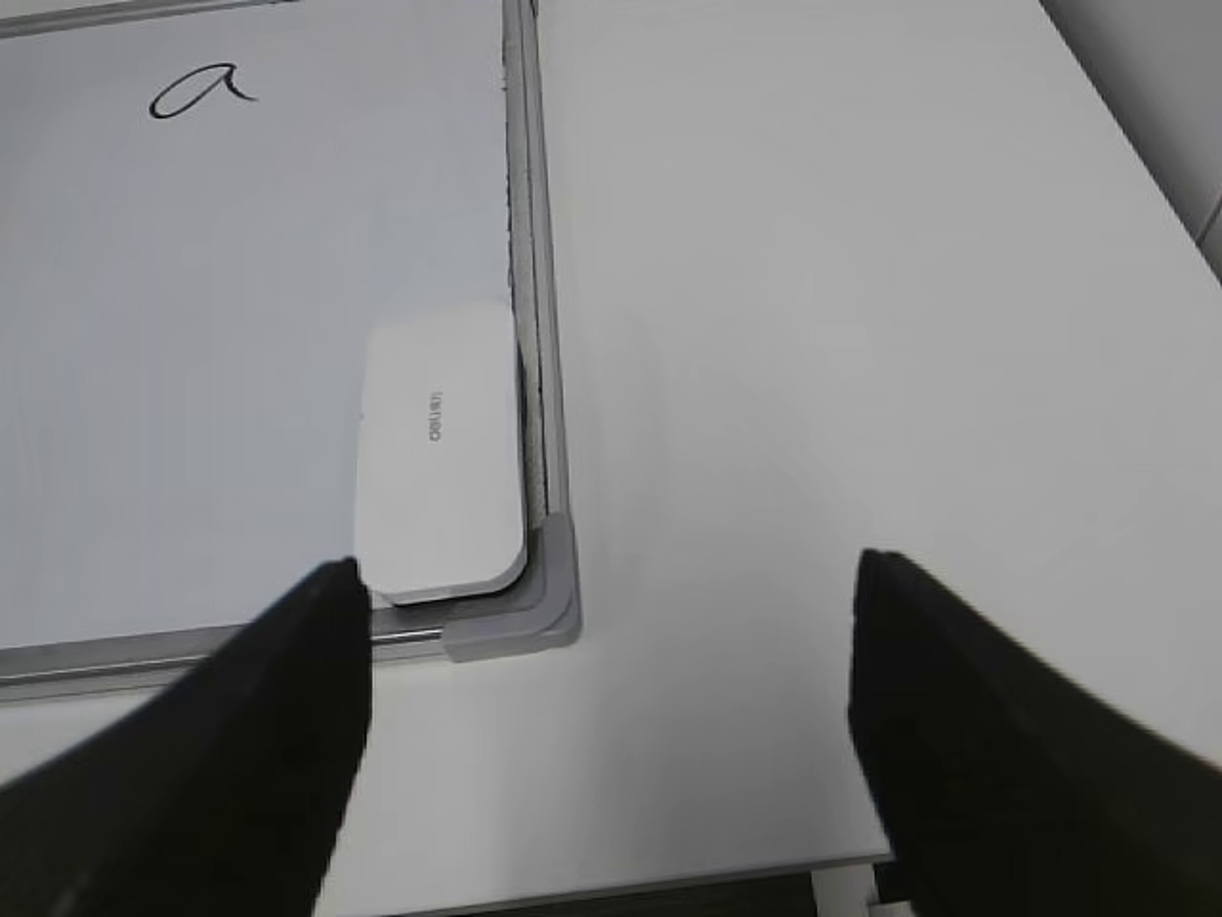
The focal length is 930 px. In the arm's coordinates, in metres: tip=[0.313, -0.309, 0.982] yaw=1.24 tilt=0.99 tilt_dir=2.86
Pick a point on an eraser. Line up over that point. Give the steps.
Eraser: at (443, 459)
Going straight down, the gripper lands at: (638, 859)
Offset right in the image ~ -0.070 m
Offset up in the image ~ 0.136 m
Image right, in the arm's axes = (cos(yaw), sin(yaw)) = (cos(1.24), sin(1.24)) = (0.325, 0.946)
Image up, in the arm's axes = (-sin(yaw), cos(yaw)) = (-0.946, 0.325)
Move = offset right * image right + offset up * image up = -0.070 * (0.325, 0.946) + 0.136 * (-0.946, 0.325) = (-0.151, -0.022) m
Goal = tip + move = (0.313, -0.309) + (-0.151, -0.022) = (0.162, -0.331) m
Length of the move = sqrt((-0.151)**2 + (-0.022)**2) = 0.153 m
Lined up before moving (within 0.02 m)? 0.153 >= 0.02, so no
